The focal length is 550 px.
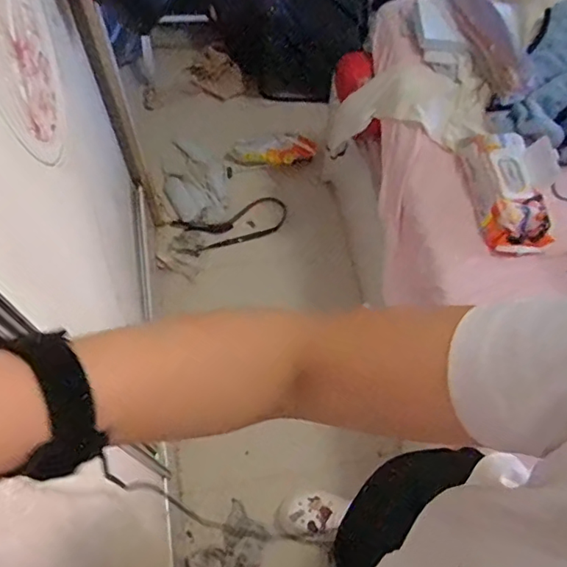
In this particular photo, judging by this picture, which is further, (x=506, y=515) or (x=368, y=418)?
(x=368, y=418)

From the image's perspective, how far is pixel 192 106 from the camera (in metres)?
1.90

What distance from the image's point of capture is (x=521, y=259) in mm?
1009

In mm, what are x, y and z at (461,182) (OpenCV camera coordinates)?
(343, -194, 1050)

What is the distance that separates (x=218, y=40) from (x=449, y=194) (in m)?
1.29

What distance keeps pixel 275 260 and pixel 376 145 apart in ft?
1.86

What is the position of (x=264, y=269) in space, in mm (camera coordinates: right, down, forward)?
(-60, -43, 1724)

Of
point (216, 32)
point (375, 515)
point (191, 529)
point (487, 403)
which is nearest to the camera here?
point (487, 403)

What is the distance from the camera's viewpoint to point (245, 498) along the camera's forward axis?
1.28 meters

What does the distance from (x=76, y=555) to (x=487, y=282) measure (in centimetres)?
79.1

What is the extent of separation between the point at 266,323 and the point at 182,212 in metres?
1.52

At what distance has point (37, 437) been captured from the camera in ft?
0.72

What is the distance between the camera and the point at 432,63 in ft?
3.78

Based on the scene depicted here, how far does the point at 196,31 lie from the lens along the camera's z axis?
2.00m

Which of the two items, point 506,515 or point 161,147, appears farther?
point 161,147

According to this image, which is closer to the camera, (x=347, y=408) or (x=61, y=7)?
(x=347, y=408)

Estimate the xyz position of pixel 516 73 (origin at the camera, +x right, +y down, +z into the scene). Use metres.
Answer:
(0.481, -0.432, 1.127)

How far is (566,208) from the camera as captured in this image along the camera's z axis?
1.12 metres

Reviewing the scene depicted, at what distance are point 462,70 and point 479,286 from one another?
465mm

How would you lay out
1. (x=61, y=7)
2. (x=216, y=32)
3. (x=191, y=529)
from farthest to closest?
(x=216, y=32) > (x=191, y=529) > (x=61, y=7)

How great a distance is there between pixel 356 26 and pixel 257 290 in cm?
85.3

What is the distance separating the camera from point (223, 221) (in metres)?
1.73

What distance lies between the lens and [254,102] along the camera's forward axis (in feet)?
6.49
